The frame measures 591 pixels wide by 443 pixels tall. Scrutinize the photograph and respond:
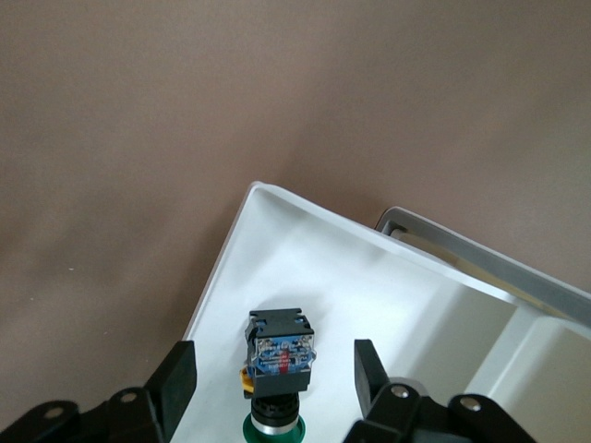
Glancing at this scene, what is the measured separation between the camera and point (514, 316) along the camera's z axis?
7.19 inches

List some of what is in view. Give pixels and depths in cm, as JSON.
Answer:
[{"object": "green-capped push button", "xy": [278, 365], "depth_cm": 19.8}]

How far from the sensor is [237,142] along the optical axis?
0.262 metres

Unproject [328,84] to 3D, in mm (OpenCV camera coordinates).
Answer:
(23, -103, 266)

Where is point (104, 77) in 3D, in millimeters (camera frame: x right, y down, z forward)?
(-124, -93, 228)

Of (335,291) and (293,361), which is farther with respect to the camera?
(335,291)

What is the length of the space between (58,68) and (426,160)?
0.909ft

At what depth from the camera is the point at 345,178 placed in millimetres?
293

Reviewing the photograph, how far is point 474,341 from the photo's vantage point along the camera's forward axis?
20.8cm

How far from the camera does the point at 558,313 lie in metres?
0.163

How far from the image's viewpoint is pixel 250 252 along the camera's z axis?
206 millimetres

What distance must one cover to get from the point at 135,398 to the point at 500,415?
0.106 m

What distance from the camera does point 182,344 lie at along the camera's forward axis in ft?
0.481

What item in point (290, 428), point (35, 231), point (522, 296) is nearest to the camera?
point (522, 296)

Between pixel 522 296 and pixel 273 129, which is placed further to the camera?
pixel 273 129

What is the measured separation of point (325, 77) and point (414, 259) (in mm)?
160

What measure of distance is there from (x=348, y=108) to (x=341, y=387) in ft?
0.685

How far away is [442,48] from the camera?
0.918 ft
